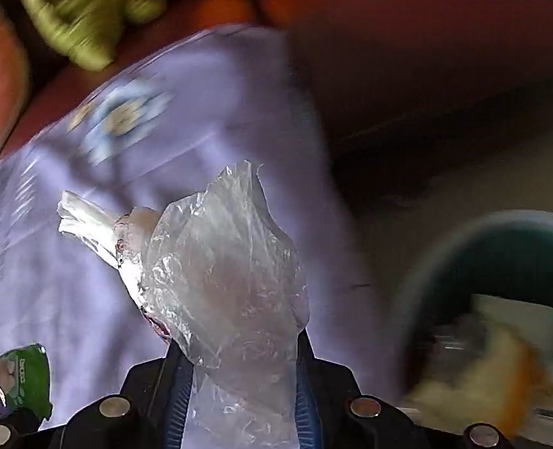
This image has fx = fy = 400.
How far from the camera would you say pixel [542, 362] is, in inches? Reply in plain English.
The camera is separated from pixel [542, 362] by 11.3 inches.
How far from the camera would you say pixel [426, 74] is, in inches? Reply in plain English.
The camera is separated from pixel [426, 74] by 18.8 inches.
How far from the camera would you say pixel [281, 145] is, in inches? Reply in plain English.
The camera is separated from pixel [281, 145] by 13.5 inches.
